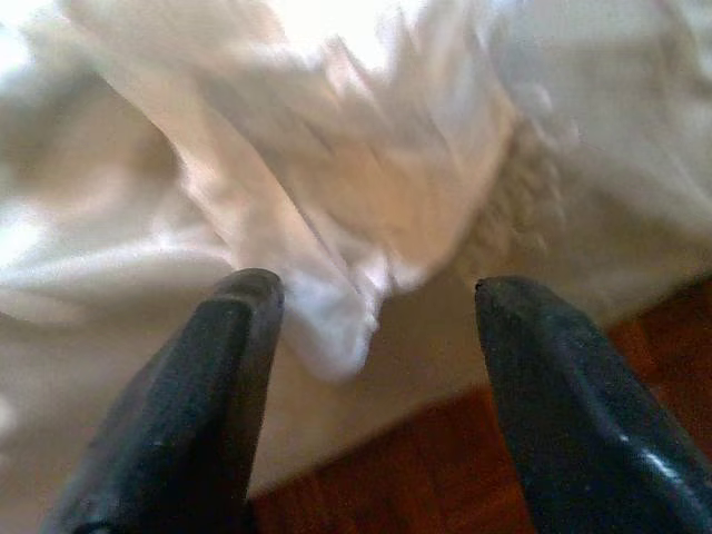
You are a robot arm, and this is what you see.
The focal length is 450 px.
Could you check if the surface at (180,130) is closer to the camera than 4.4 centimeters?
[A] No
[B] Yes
A
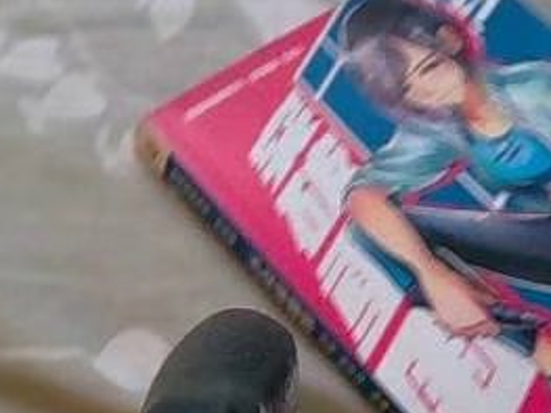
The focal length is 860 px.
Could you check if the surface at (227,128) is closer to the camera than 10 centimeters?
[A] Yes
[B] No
B
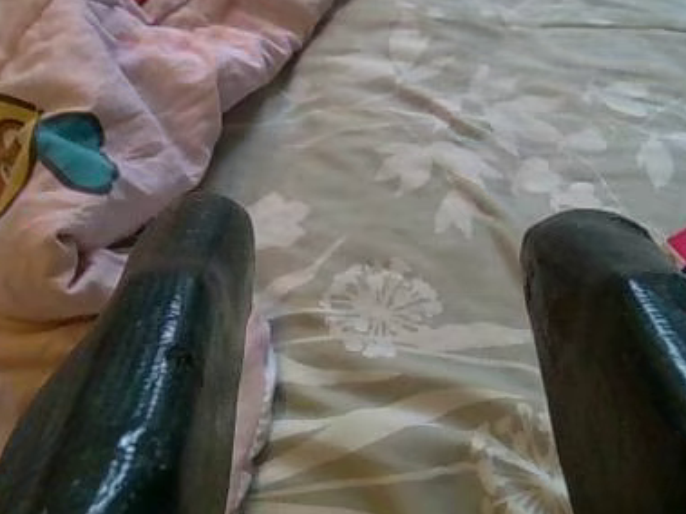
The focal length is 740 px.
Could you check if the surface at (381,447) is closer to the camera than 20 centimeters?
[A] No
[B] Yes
A
